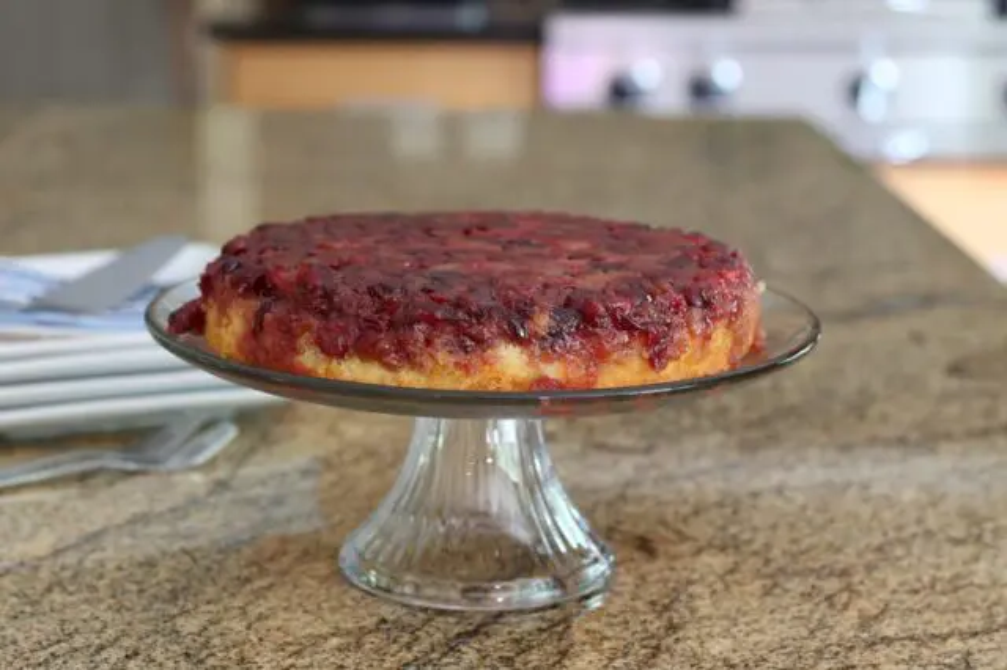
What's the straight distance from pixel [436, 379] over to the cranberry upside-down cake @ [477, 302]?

Around 35 mm.

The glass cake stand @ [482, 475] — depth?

Around 1033 mm.

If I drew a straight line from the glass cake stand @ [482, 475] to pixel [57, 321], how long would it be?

Around 213 mm.

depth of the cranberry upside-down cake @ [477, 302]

Around 992 mm.

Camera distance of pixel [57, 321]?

Around 1101 mm.

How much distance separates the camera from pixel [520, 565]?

Around 1023 mm.

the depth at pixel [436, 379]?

Around 991 mm.

